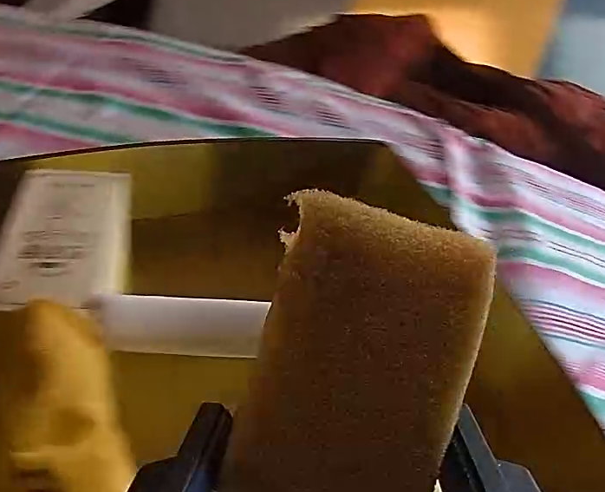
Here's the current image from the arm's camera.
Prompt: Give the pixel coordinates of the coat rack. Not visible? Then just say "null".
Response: null

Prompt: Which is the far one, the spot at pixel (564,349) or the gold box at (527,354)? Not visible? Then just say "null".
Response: spot at pixel (564,349)

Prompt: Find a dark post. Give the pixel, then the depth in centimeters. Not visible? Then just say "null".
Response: null

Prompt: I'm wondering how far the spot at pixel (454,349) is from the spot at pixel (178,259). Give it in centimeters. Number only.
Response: 22.1

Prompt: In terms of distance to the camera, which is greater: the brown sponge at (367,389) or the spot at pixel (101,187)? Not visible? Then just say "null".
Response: spot at pixel (101,187)

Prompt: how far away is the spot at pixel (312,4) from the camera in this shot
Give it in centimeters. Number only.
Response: 92.5

